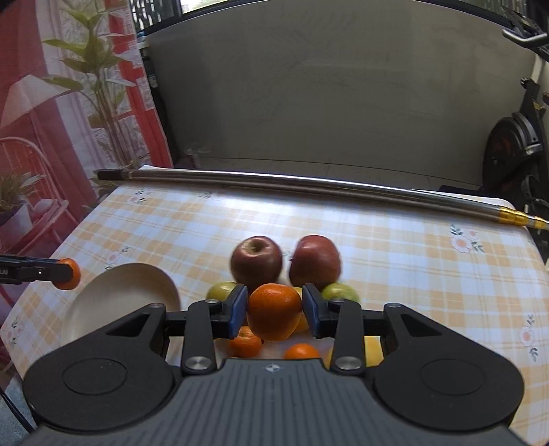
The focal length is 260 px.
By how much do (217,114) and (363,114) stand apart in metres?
0.870

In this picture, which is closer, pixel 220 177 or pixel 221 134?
pixel 220 177

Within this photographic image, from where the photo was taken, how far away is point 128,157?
0.865m

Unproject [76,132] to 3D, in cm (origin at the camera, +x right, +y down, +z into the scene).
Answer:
(-67.8, -32.8, 64.5)

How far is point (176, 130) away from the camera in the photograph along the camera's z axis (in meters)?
1.628

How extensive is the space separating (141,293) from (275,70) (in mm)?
1280

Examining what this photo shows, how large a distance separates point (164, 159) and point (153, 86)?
0.767 m

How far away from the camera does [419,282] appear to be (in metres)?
0.276

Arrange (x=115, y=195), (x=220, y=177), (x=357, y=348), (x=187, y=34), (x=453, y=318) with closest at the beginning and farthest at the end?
(x=357, y=348), (x=453, y=318), (x=220, y=177), (x=115, y=195), (x=187, y=34)

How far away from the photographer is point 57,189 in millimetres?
643

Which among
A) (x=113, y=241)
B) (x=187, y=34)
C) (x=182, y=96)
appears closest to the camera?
(x=113, y=241)

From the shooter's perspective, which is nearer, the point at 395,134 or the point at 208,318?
the point at 208,318

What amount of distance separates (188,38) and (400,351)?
1.674 meters

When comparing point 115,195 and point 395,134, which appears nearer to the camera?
point 115,195

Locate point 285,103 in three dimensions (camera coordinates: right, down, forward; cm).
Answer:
(7.2, -67.7, 129.1)

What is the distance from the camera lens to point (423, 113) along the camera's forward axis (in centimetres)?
104.5

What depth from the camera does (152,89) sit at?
134.6cm

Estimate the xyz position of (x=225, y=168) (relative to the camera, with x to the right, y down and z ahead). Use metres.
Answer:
(-0.300, -0.374, 1.580)

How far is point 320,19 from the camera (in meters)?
0.915

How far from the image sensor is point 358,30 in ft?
2.943

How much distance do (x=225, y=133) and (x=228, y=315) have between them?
1.594 meters

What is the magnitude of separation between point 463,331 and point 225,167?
5.095 feet

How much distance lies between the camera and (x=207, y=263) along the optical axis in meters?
0.346
